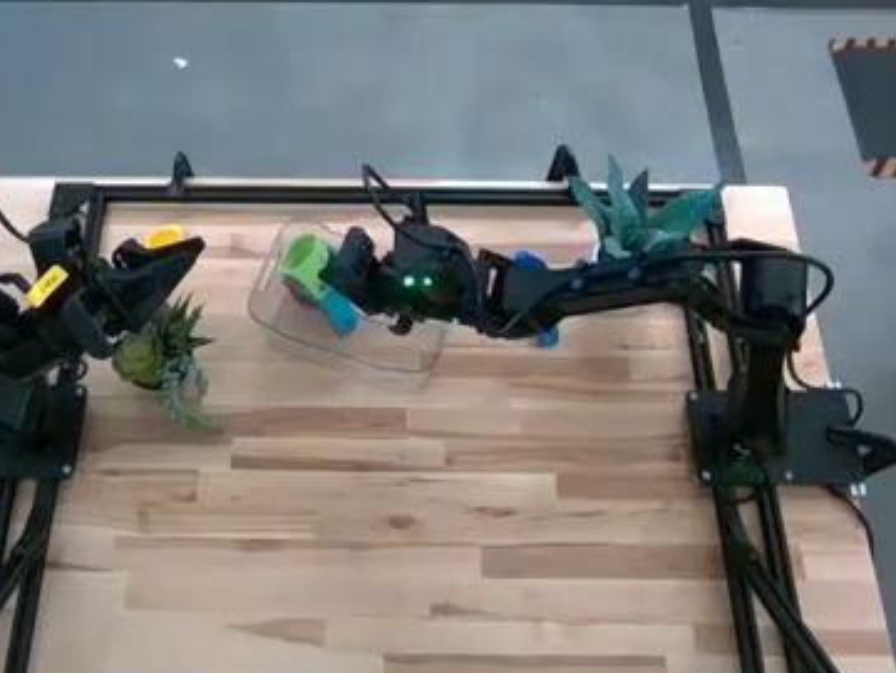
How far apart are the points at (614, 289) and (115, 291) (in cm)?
45.2
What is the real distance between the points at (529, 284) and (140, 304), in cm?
39.1
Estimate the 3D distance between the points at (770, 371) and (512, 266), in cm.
28.2
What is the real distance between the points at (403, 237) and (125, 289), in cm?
34.6
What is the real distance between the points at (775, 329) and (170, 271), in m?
0.527
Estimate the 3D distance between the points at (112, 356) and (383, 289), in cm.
35.7
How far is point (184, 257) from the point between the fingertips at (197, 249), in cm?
2.7
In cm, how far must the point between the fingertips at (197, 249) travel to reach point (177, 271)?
3.4
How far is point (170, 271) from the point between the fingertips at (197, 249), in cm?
3.8
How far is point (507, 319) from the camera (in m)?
0.829
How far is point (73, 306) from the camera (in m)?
0.610
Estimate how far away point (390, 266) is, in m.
0.912
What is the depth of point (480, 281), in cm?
83.5
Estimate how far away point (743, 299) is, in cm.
71.5
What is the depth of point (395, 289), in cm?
89.4
